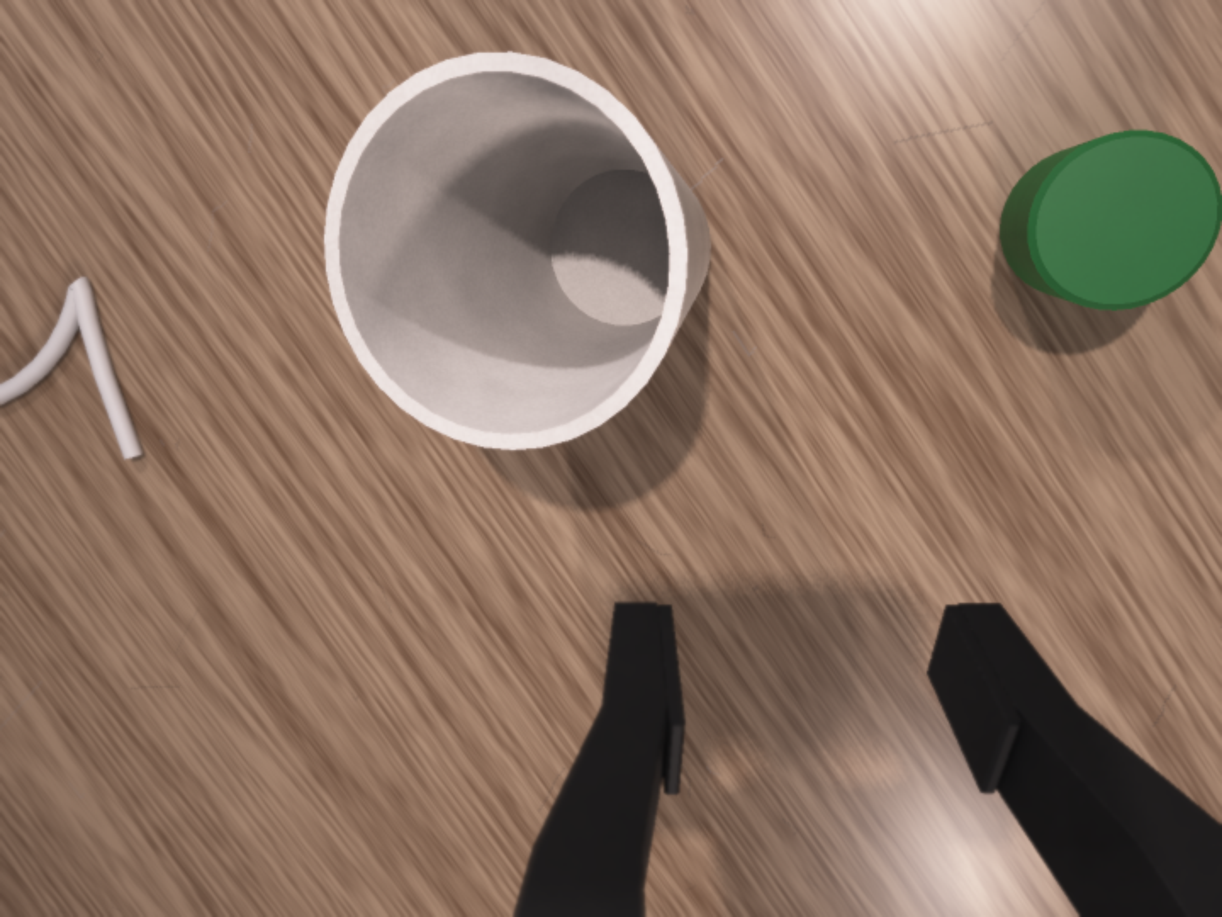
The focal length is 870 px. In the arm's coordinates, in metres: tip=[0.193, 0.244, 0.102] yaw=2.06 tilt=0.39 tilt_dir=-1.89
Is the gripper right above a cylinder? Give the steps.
Cylinder: at (1114, 219)
Going straight down, the gripper lands at: (823, 439)
Error right in the picture: about 0.055 m
Error up in the picture: about 0.060 m
Picture right, in the arm's axes = (cos(yaw), sin(yaw)) = (cos(2.06), sin(2.06)) = (-0.470, 0.883)
Picture up, in the arm's axes = (-sin(yaw), cos(yaw)) = (-0.883, -0.470)
Move = error right * picture right + error up * picture up = 0.055 * (-0.470, 0.883) + 0.060 * (-0.883, -0.470) = (-0.079, 0.020) m
Goal = tip + move = (0.193, 0.244) + (-0.079, 0.020) = (0.114, 0.264) m
Length of the move = sqrt((-0.079)^2 + 0.020^2) = 0.081 m
Lined up (within 0.02 m)? 0.081 >= 0.02, so no
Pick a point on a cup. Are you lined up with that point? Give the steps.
Cup: at (510, 250)
Going straight down, the gripper lands at: (823, 439)
Error right in the picture: about -0.082 m
Error up in the picture: about 0.052 m
Picture right, in the arm's axes = (cos(yaw), sin(yaw)) = (cos(2.06), sin(2.06)) = (-0.470, 0.883)
Picture up, in the arm's axes = (-sin(yaw), cos(yaw)) = (-0.883, -0.470)
Move = error right * picture right + error up * picture up = -0.082 * (-0.470, 0.883) + 0.052 * (-0.883, -0.470) = (-0.007, -0.097) m
Goal = tip + move = (0.193, 0.244) + (-0.007, -0.097) = (0.186, 0.147) m
Length of the move = sqrt((-0.007)^2 + (-0.097)^2) = 0.097 m
Lined up (within 0.02 m)? 0.097 >= 0.02, so no
